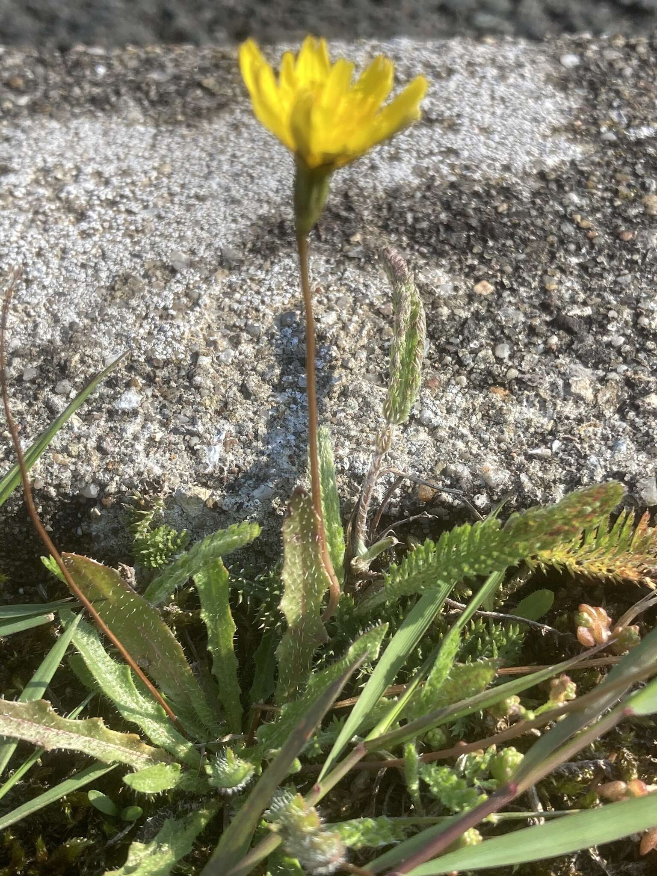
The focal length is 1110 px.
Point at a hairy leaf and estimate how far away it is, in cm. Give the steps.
Position in the image: (300, 596)
Opposite edges: (292, 698), (304, 491)
Apparent size = √((304 − 292)² + (698 − 491)²) = 207 px
Real size ≈ 3.0 cm
Depth = focal length × real size ÷ apparent size = 1110 × 3.0 ÷ 207 = 16.1 cm
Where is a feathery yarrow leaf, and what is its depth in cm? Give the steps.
Position in the image: (494, 545)
Opposite edges: (360, 605), (623, 489)
Apparent size = √((623 − 360)² + (605 − 489)²) = 287 px
Real size ≈ 4.0 cm
Depth = focal length × real size ÷ apparent size = 1110 × 4.0 ÷ 287 = 15.5 cm
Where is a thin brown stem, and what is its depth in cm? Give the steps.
Position in the image: (313, 428)
Opposite edges: (300, 234), (329, 617)
Apparent size = √((329 − 300)² + (617 − 234)²) = 384 px
Real size ≈ 4.8 cm
Depth = focal length × real size ÷ apparent size = 1110 × 4.8 ÷ 384 = 13.9 cm
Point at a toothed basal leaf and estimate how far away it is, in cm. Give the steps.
Position in the image: (145, 641)
Opposite edges: (75, 554), (217, 732)
Apparent size = √((217 − 75)² + (732 − 554)²) = 228 px
Real size ≈ 3.4 cm
Depth = focal length × real size ÷ apparent size = 1110 × 3.4 ÷ 228 = 16.6 cm
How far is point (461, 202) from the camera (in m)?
0.210
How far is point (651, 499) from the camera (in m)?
0.176
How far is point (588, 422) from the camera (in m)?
0.183
